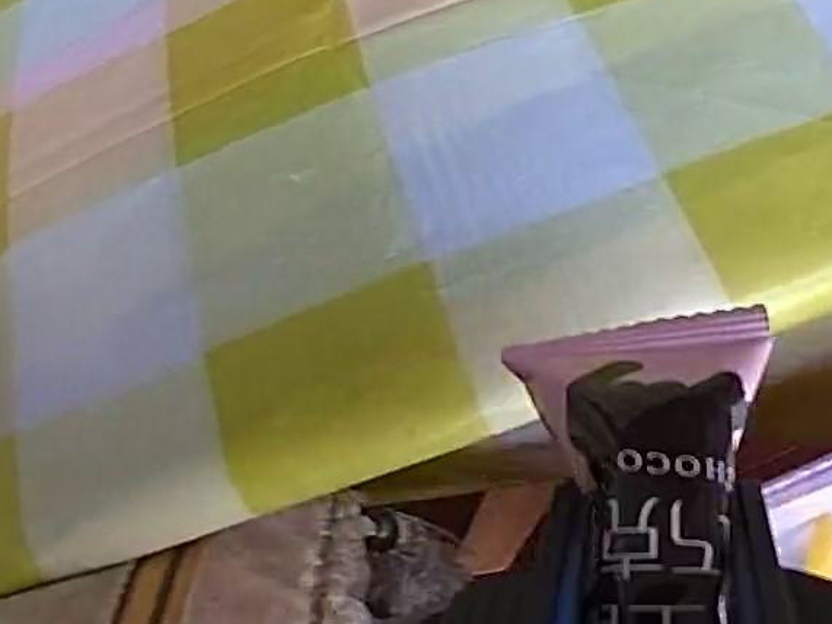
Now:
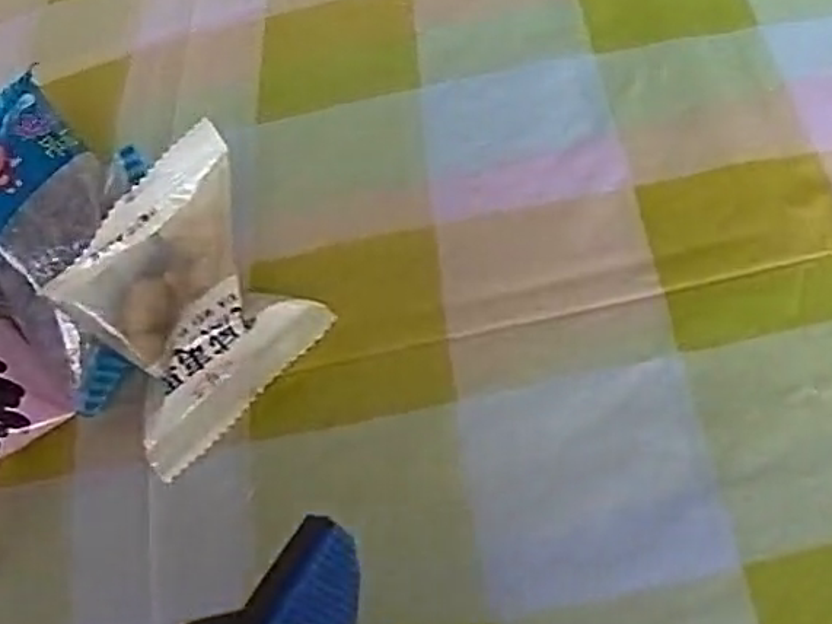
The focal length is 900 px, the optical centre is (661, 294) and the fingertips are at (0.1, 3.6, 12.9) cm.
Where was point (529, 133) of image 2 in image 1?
[98, 12]
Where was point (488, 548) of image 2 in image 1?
[19, 375]
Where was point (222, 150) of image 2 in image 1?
out of view
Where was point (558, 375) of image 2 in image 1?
[82, 210]
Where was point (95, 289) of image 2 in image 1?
out of view
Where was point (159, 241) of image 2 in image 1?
out of view
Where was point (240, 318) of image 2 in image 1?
out of view
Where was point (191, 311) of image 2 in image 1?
out of view
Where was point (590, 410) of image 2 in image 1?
[102, 234]
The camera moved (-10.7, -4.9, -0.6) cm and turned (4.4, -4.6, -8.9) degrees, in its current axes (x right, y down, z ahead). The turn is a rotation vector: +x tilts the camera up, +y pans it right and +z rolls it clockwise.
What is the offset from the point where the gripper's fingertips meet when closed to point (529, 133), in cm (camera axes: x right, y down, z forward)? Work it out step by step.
Same point in image 1: (98, 12)
Lens distortion: too large to triangulate
Estimated depth ~ 26.4 cm
Right of the camera = (x - centre x) * depth / focal length = (529 - 661) * 26.4 / 900 = -3.9 cm
Down from the camera = (y - centre y) * depth / focal length = (133 - 294) * 26.4 / 900 = -4.7 cm
From the fingertips = (right, down, depth) - fingertips = (-3.9, -4.7, 26.4) - (0.1, 3.6, 12.9) = (-4.0, -8.3, 13.5) cm
Would the fingertips close on that exact spot? no
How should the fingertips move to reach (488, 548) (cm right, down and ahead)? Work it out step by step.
Same point in image 1: (19, 375)
Lens distortion: too large to triangulate
Estimated depth ~ 19.8 cm
Right of the camera ~ -4.0 cm
Down from the camera ~ 5.8 cm
From the fingertips = (right, down, depth) - fingertips = (-4.0, 5.8, 19.8) - (0.1, 3.6, 12.9) = (-4.1, 2.2, 6.9) cm
Would the fingertips close on that exact spot? no
